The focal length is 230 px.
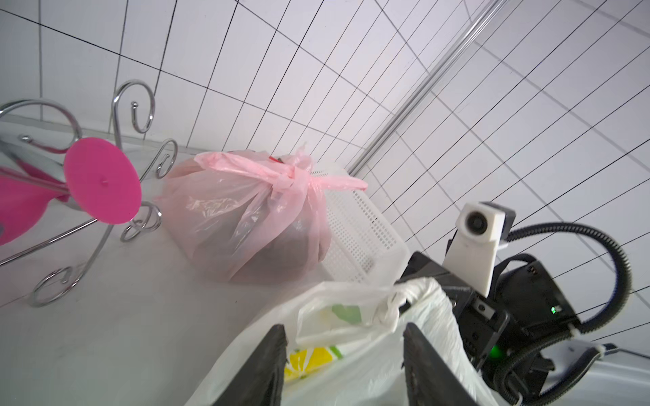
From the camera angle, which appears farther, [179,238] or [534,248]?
[534,248]

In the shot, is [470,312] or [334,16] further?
[334,16]

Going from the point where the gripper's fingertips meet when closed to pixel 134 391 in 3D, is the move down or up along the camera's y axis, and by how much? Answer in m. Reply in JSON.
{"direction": "down", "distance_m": 0.143}

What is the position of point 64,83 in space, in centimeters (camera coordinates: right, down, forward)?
(-43.5, -18.1, 36.5)

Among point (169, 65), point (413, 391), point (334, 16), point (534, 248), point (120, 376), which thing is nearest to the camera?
point (413, 391)

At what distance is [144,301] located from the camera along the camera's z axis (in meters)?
0.302

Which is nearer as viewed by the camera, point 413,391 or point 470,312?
point 413,391

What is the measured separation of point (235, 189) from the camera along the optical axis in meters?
0.342

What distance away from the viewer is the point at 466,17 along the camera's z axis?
639 millimetres

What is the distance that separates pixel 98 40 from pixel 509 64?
0.886 metres

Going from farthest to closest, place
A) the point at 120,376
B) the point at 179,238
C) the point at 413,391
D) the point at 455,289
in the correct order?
the point at 179,238 > the point at 120,376 > the point at 455,289 > the point at 413,391

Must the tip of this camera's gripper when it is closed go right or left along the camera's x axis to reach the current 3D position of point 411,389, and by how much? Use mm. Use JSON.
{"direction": "right", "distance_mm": 27}

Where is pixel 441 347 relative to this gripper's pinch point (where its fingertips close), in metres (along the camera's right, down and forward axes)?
(0.079, 0.050, 0.074)

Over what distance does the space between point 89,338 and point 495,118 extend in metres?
0.895

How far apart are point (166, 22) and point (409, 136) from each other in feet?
2.273

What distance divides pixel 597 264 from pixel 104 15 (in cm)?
101.6

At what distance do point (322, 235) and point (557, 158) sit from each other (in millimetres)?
598

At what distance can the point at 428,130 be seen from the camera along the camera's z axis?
0.761 meters

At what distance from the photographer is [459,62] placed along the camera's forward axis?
698 mm

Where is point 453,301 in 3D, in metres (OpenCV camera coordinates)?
(0.107, 0.083, 0.207)

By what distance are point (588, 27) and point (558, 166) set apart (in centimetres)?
30.1

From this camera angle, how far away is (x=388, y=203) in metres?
0.854

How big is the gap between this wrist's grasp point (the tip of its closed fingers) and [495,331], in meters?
0.191

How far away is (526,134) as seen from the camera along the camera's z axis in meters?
0.592

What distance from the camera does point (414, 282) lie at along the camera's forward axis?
7.36 inches

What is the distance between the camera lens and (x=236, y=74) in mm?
481

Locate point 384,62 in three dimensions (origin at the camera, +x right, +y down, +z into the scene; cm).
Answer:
(13.5, -36.1, 62.4)
